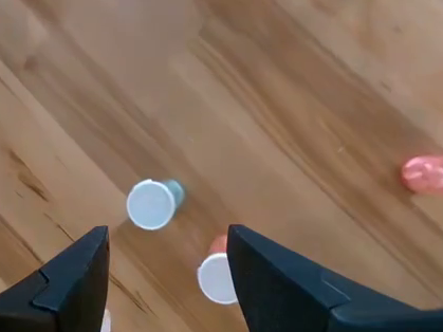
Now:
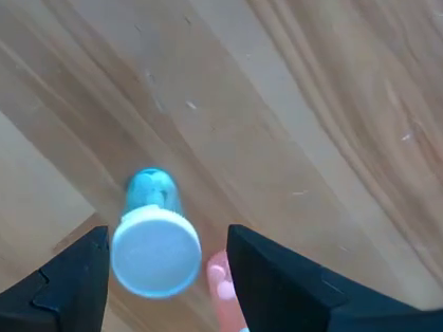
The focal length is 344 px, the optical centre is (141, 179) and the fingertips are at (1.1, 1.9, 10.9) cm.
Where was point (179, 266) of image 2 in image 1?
[164, 210]
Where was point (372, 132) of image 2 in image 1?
[315, 148]
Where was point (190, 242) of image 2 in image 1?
[167, 196]
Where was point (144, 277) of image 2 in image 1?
[145, 216]
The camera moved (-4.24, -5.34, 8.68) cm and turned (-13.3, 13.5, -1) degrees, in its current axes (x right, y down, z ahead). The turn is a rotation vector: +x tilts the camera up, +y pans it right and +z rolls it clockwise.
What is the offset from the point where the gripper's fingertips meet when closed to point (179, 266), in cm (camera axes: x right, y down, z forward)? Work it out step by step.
Same point in image 1: (164, 210)
Lens distortion: small
With the camera's turn undone = (164, 210) rotated by (13.3, -13.5, 1) degrees = (82, 129)
Disparity in y = 129 − 266 = -137 px
Pixels from centre = 129 − 179 = -50 px
Depth = (focal length × move down − pixels from centre × move ahead) ÷ disparity = (344 × (-5.34) − (-50) × 8.68) ÷ (-137) = (-1836.96 − (-434)) ÷ (-137) = -1402.96 ÷ (-137) = 10.2 cm
Right of the camera = (x − centre x) × depth ÷ focal length = (179 − 141) × 10.2 ÷ 344 = 1.1 cm
Down from the camera = (y − centre y) × depth ÷ focal length = (266 − 179) × 10.2 ÷ 344 = 2.6 cm
Offset = (right, down, depth) − fingertips = (1.1, 2.6, 10.2) − (1.1, 1.9, 10.9) = (0.0, 0.7, -0.7) cm
Between the fingers? yes
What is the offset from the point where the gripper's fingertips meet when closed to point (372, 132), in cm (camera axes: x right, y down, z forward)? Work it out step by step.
Same point in image 1: (315, 148)
Lens distortion: small
With the camera's turn undone = (315, 148) rotated by (13.3, -13.5, 1) degrees = (229, 73)
Disparity in x = 229 − 372 = -143 px
Pixels from centre = 229 − 141 = 88 px
Depth = (focal length × move right − pixels from centre × move ahead) ÷ disparity = (344 × (-4.24) − 88 × 8.68) ÷ (-143) = (-1458.56 − 763.84) ÷ (-143) = -2222.4 ÷ (-143) = 15.5 cm
Right of the camera = (x − centre x) × depth ÷ focal length = (372 − 141) × 15.5 ÷ 344 = 10.4 cm
Down from the camera = (y − centre y) × depth ÷ focal length = (132 − 179) × 15.5 ÷ 344 = -2.1 cm
Offset = (right, down, depth) − fingertips = (10.4, -2.1, 15.5) − (1.1, 1.9, 10.9) = (9.3, -4.0, 4.6) cm
Between the fingers? no
